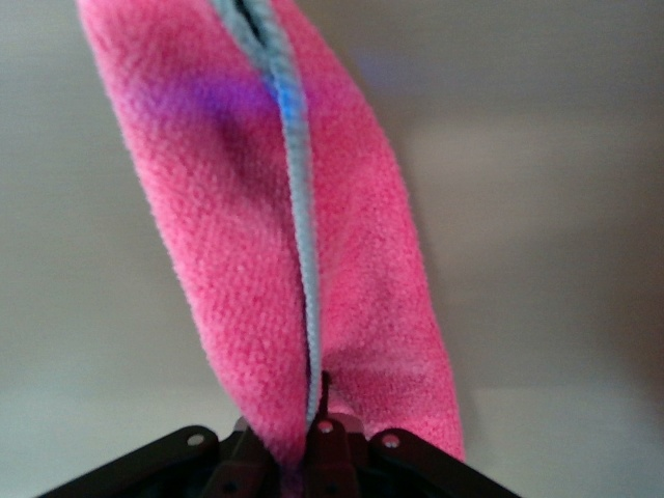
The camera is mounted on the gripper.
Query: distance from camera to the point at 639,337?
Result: The camera sees the point at 639,337 at a depth of 5.7 inches.
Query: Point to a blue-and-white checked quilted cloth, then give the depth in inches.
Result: I don't see any blue-and-white checked quilted cloth in this image.
